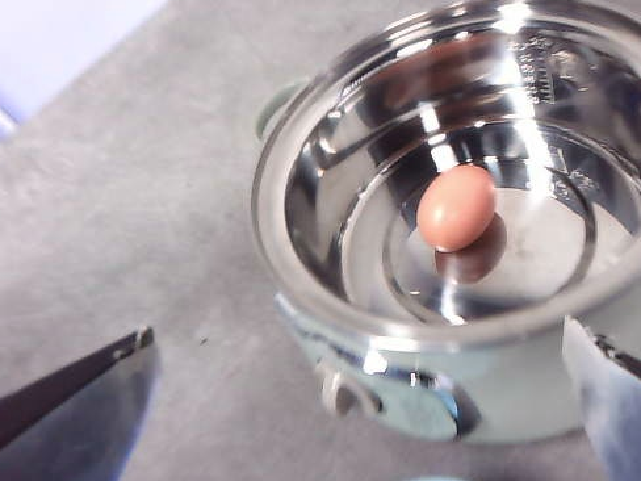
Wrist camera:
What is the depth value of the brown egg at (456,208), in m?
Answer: 0.341 meters
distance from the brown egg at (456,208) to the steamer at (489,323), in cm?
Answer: 11.4 centimeters
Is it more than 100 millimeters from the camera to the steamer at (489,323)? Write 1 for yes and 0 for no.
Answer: 1
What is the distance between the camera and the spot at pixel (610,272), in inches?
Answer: 9.2 inches
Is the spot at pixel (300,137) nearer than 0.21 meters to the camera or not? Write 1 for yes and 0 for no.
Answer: 0
